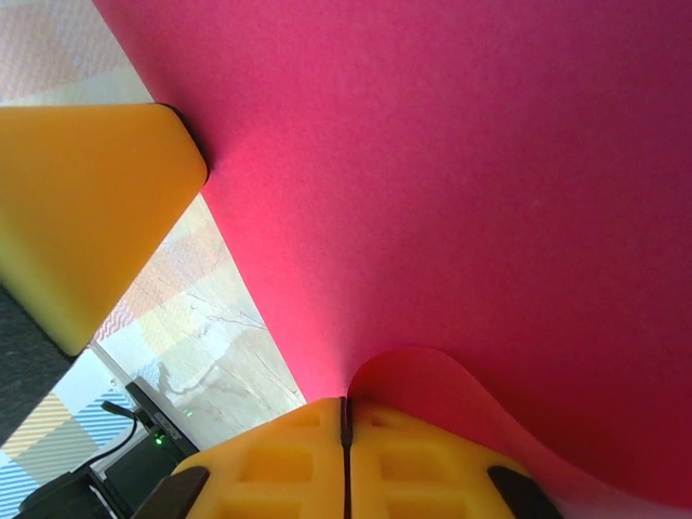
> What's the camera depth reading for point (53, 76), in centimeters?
11.7cm
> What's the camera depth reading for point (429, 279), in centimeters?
5.6cm
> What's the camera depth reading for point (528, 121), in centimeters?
3.7cm
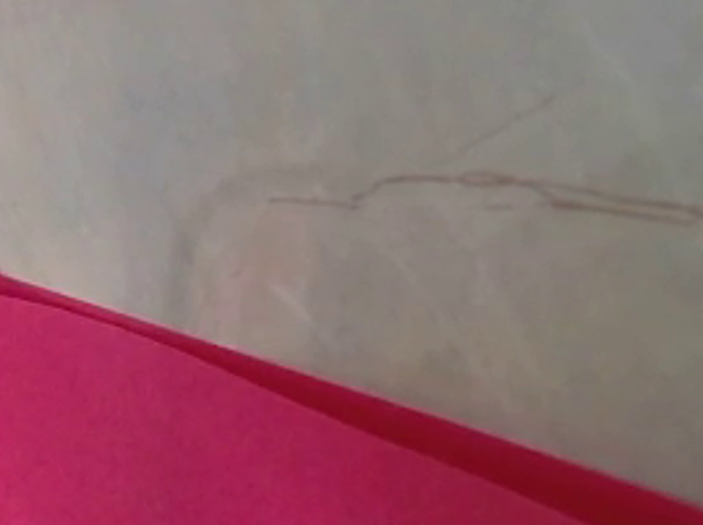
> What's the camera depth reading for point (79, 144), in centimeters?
8.2cm
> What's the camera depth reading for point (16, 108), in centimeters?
8.4cm
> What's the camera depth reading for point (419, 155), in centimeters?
6.6cm
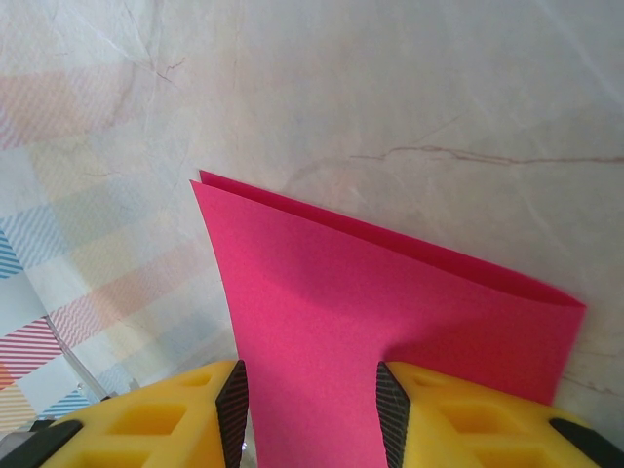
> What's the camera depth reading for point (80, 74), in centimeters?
13.4cm
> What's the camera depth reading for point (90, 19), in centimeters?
11.3cm
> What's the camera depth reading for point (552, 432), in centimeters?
5.9cm
